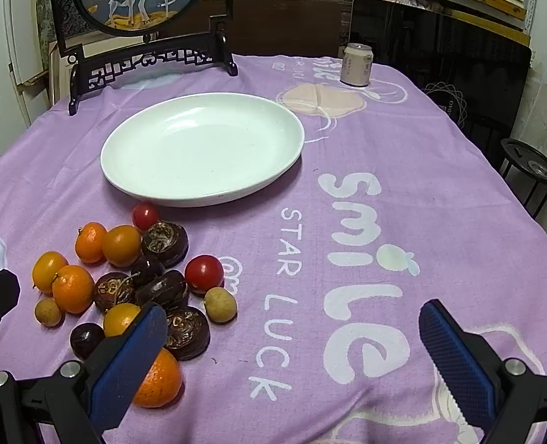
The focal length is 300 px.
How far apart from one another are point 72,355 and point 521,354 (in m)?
0.365

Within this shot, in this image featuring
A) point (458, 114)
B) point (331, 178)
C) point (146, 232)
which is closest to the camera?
point (146, 232)

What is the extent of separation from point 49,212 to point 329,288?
1.030 feet

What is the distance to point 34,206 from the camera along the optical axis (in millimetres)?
303

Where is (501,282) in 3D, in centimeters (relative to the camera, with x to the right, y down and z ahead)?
(22.1, 6.1, 23.1)

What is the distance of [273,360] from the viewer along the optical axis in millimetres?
198

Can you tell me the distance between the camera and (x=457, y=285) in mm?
236

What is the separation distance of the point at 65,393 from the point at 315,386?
16.6 cm

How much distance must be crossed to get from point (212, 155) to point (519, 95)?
1.620 m

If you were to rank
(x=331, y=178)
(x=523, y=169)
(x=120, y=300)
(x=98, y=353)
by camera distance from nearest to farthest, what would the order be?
(x=98, y=353) → (x=120, y=300) → (x=331, y=178) → (x=523, y=169)

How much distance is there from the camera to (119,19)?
1.576ft

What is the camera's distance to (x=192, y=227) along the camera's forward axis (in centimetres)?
29.0

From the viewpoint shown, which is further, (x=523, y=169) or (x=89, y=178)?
(x=523, y=169)

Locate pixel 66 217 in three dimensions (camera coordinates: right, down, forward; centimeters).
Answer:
(-23.8, -0.5, 29.0)

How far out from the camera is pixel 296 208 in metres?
0.313

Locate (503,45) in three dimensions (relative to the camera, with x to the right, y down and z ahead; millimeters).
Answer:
(1085, -852, 951)

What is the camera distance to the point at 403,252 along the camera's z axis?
0.876ft

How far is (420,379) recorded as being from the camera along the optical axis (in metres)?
0.172

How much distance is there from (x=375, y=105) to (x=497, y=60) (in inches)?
45.67

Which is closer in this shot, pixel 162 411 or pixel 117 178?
pixel 162 411

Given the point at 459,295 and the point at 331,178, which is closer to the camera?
the point at 459,295

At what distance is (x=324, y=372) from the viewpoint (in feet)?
0.625

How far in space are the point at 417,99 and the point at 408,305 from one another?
0.491 meters
